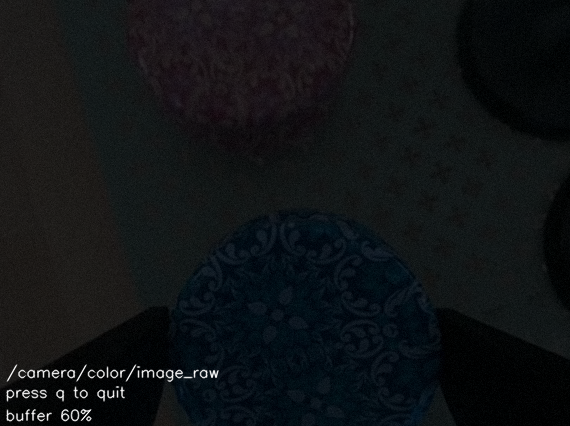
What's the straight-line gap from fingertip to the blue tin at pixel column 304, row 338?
Measured at the fingertips, my distance to the blue tin at pixel column 304, row 338 is 12 mm.
